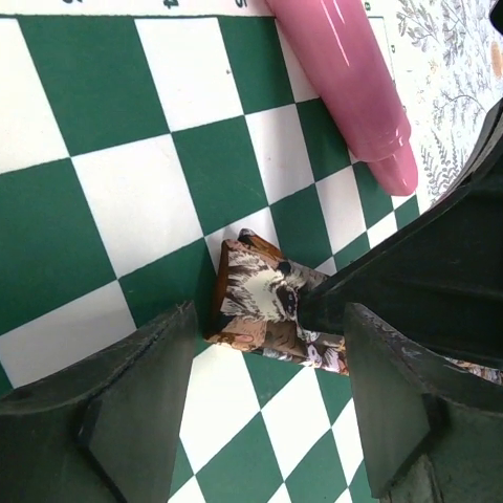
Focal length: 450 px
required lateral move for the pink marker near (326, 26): Right
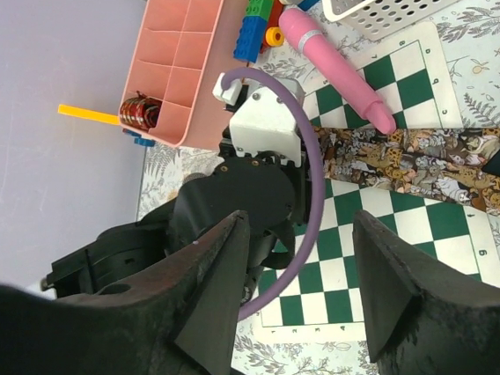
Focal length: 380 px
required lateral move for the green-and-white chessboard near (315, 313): Right
